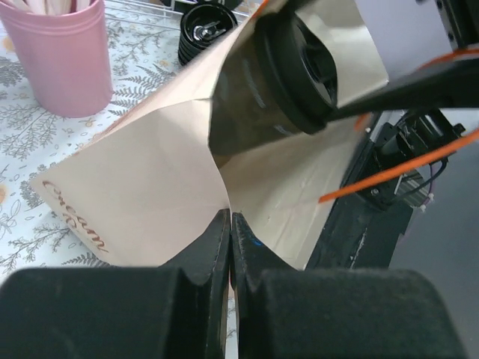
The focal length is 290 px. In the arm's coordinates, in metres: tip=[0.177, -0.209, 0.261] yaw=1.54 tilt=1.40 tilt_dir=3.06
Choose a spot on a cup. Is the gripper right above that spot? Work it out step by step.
Cup: pixel (62, 50)
Going straight down, the gripper lands at: (174, 292)
Error right in the image ~ -0.157 m
Error up in the image ~ 0.215 m
Image right, in the arm's axes = (cos(yaw), sin(yaw)) = (cos(1.54), sin(1.54)) = (0.031, 1.000)
Image up, in the arm's axes = (-sin(yaw), cos(yaw)) = (-1.000, 0.031)
Move = error right * image right + error up * image up = -0.157 * (0.031, 1.000) + 0.215 * (-1.000, 0.031) = (-0.220, -0.150) m
New position = tip + move = (0.177, -0.209) + (-0.220, -0.150) = (-0.043, -0.359) m
Length of the move = sqrt((-0.220)**2 + (-0.150)**2) = 0.266 m
Lined up (within 0.02 m)? 0.266 >= 0.02, so no
